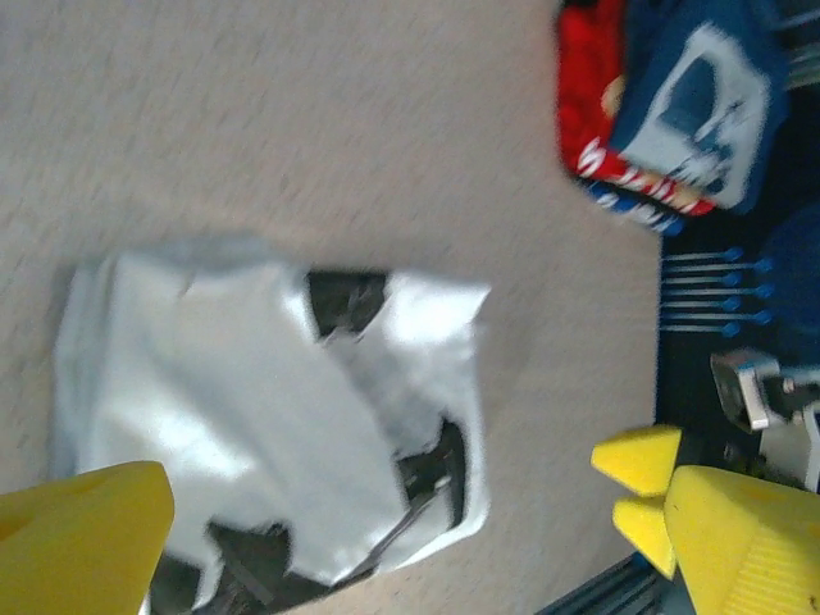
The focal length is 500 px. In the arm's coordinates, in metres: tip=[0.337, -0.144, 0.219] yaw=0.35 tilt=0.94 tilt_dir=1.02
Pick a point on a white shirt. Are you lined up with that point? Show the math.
White shirt: pixel (276, 410)
Going straight down, the gripper lands at: (136, 405)
Offset right in the image ≈ 0.075 m
Offset up in the image ≈ -0.011 m
Image right, in the arm's axes = (cos(yaw), sin(yaw)) = (cos(0.35), sin(0.35)) = (0.939, 0.343)
Image up, in the arm's axes = (-sin(yaw), cos(yaw)) = (-0.343, 0.939)
Move = offset right × image right + offset up × image up = 0.075 × (0.939, 0.343) + (-0.011) × (-0.343, 0.939) = (0.074, 0.015) m
Target = tip + move = (0.337, -0.144) + (0.074, 0.015) = (0.411, -0.129) m
Distance to move = √(0.074² + 0.015²) = 0.076 m
Lined up (within 0.02 m)? 0.076 ≥ 0.02, so no
